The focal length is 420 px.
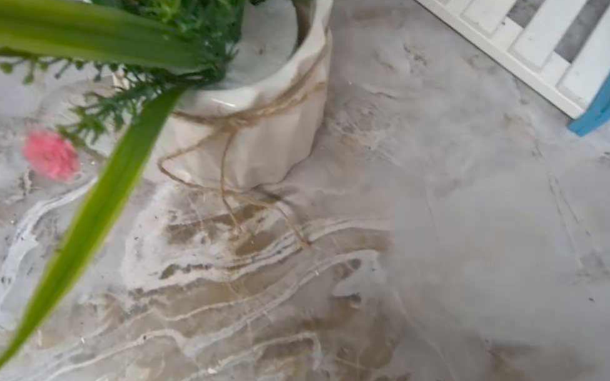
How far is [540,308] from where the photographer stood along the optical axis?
0.21m

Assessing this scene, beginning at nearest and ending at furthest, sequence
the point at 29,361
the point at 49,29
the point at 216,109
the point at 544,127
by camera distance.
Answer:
1. the point at 49,29
2. the point at 216,109
3. the point at 29,361
4. the point at 544,127

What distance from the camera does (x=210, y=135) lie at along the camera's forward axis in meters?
0.16

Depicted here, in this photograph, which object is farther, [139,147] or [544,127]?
[544,127]

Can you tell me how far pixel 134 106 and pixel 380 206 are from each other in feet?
0.44

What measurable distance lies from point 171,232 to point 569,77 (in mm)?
223

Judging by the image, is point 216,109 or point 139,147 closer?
point 139,147

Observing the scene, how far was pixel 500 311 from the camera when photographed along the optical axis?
0.679 ft

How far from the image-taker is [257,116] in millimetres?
158

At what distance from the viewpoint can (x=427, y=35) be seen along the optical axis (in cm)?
24.9

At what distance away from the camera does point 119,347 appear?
197 mm

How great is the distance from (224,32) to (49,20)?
5.0cm

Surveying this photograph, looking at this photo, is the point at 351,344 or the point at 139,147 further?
the point at 351,344

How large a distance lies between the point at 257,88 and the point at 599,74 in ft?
0.64

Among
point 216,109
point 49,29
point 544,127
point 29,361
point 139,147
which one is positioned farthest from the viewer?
point 544,127

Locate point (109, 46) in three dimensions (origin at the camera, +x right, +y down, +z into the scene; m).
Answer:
(-0.042, -0.029, 0.095)

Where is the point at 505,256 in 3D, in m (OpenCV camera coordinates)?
(0.106, 0.033, 0.215)

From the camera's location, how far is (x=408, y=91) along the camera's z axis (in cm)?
23.9

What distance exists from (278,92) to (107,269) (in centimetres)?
12.2

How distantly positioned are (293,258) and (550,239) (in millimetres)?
138

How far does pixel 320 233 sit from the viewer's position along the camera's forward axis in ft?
0.70

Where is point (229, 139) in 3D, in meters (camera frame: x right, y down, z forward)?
(-0.029, -0.018, 0.166)

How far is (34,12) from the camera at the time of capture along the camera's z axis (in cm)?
8.0
